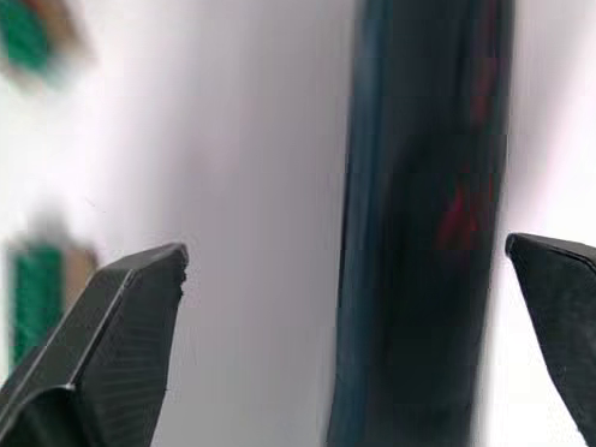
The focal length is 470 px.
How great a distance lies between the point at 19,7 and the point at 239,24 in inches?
2.78

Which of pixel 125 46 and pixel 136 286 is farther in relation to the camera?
pixel 125 46

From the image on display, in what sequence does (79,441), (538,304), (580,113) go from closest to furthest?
(79,441) < (538,304) < (580,113)

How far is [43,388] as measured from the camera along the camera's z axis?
0.059 m

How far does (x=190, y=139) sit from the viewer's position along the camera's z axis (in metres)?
0.150

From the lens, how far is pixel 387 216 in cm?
9.9

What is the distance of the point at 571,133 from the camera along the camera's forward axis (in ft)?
0.420

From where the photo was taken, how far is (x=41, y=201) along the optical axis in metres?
0.160

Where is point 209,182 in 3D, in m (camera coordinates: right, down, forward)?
(-0.027, -0.013, 0.149)

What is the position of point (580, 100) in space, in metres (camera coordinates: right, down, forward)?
(0.080, -0.035, 0.128)

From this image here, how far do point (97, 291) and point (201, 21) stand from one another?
0.344ft

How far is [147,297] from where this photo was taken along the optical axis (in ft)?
0.263

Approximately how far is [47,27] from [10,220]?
0.212 ft

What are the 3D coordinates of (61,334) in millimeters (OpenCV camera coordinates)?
(-33, 16, 66)

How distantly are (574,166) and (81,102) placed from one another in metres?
0.152

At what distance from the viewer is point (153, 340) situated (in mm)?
81

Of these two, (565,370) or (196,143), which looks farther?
(196,143)

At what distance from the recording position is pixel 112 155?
0.155m

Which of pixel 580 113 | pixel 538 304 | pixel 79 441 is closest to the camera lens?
pixel 79 441

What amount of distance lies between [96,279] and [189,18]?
0.336ft

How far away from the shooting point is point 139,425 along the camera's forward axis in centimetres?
7.4

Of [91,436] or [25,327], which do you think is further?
[25,327]

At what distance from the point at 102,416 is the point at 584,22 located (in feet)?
0.489
